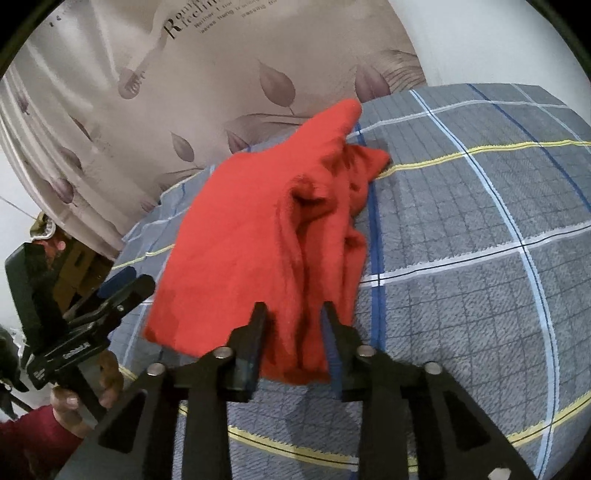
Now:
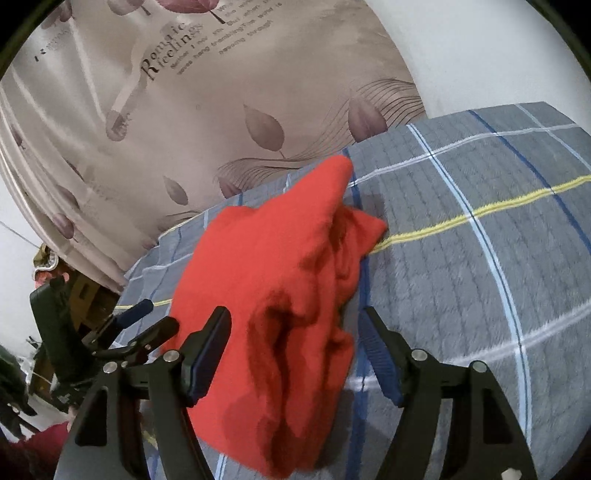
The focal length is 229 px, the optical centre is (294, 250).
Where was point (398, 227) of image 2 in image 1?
[400, 160]
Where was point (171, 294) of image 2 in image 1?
[172, 240]
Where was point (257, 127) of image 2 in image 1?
[270, 84]
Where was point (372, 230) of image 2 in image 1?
[377, 159]
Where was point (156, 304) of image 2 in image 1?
[156, 253]
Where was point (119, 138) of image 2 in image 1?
[131, 95]
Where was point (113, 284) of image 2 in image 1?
[110, 251]
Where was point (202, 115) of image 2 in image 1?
[218, 72]
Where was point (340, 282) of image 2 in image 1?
[352, 192]
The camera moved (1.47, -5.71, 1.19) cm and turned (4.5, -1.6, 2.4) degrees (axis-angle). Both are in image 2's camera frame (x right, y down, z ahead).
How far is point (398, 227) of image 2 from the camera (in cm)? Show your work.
Match in image 1: (400, 160)
Lens distortion: too large to triangulate
Depth ≈ 18.6 cm
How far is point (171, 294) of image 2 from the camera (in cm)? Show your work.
Match in image 1: (172, 240)
Lens distortion: too large to triangulate
Depth ≈ 35.8 cm
